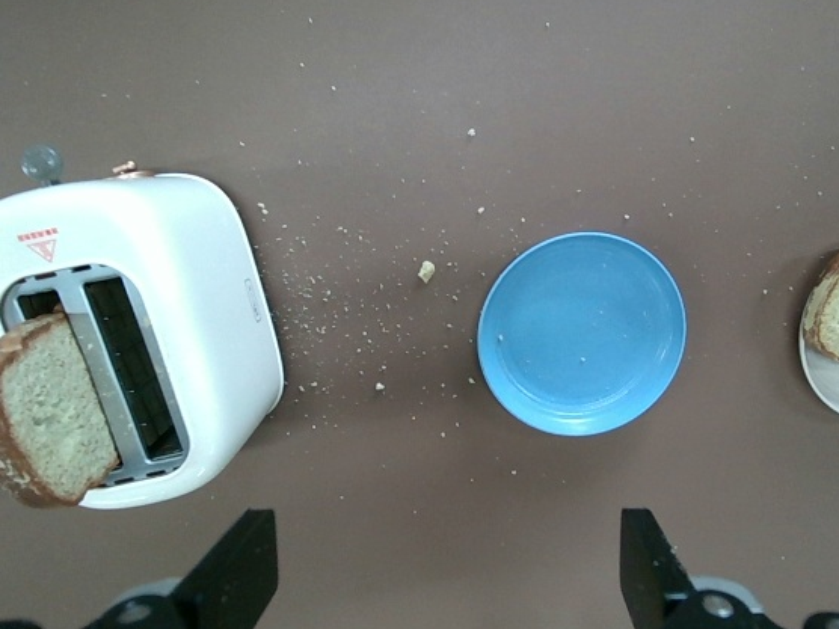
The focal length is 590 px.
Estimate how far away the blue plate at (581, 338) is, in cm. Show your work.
Real span: about 19.7 cm
Opposite edges: (507, 408), (656, 259)
Span in the image = sqrt((656 - 507)^2 + (408 - 259)^2) = 211 px
Distance from the camera = focal length * real span / span in the image = 590 * 19.7 / 211 = 55.1 cm
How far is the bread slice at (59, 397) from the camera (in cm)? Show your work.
Real span: about 11.6 cm
Opposite edges: (59, 314), (59, 504)
Span in the image = 504 - 314 = 190 px
Distance from the camera = focal length * real span / span in the image = 590 * 11.6 / 190 = 36.0 cm
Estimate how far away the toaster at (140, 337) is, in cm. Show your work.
Real span: about 21.7 cm
Opposite edges: (95, 181), (185, 494)
Span in the image = sqrt((185 - 95)^2 + (494 - 181)^2) = 326 px
Distance from the camera = focal length * real span / span in the image = 590 * 21.7 / 326 = 39.3 cm
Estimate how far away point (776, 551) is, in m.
0.644
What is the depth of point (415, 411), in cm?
57.5
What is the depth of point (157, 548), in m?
0.587
